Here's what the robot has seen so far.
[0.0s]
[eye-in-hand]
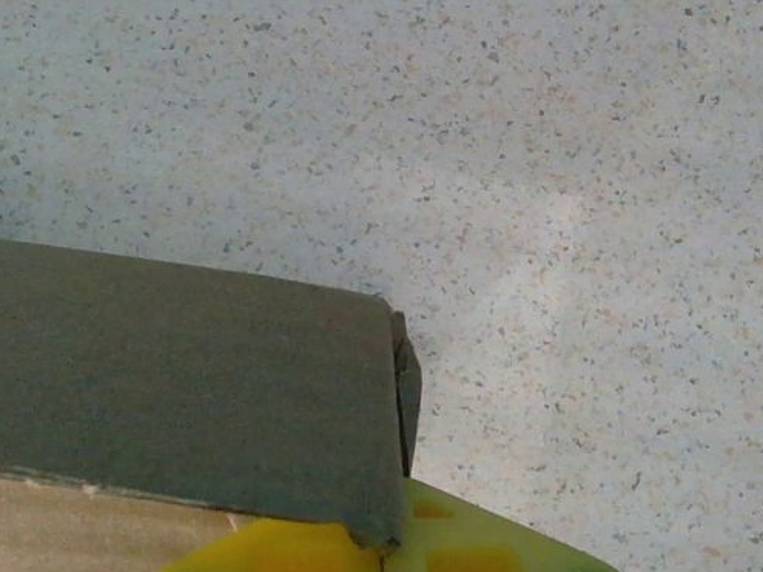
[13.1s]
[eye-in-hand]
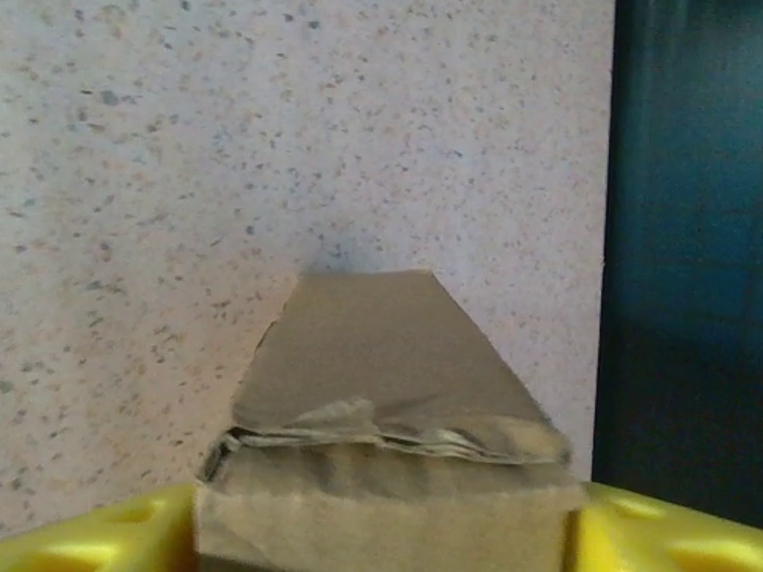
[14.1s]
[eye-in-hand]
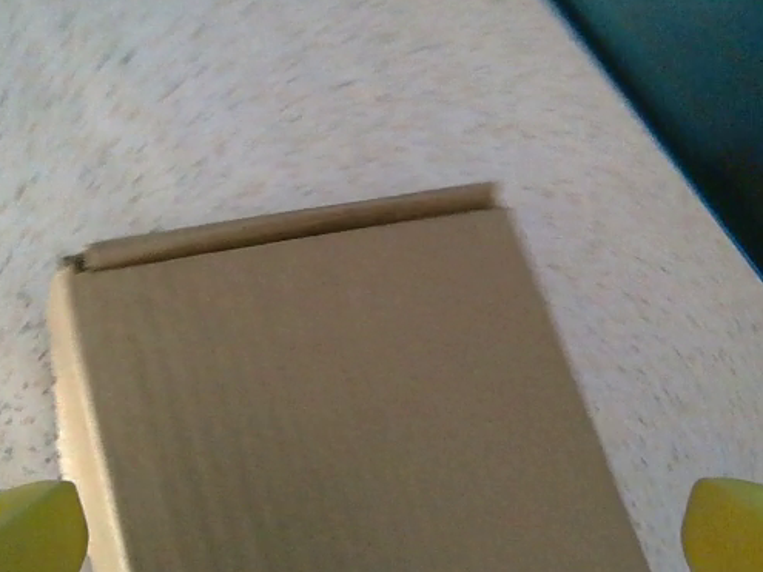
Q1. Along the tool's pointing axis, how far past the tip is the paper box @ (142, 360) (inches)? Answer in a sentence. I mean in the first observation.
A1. The approach depth from the fingertips to the paper box @ (142, 360) is about 0.9 inches.

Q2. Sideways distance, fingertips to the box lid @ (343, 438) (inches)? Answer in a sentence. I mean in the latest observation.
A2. Lining my fingers up with the box lid @ (343, 438) takes a sideways move of 0.4 inches to the left.

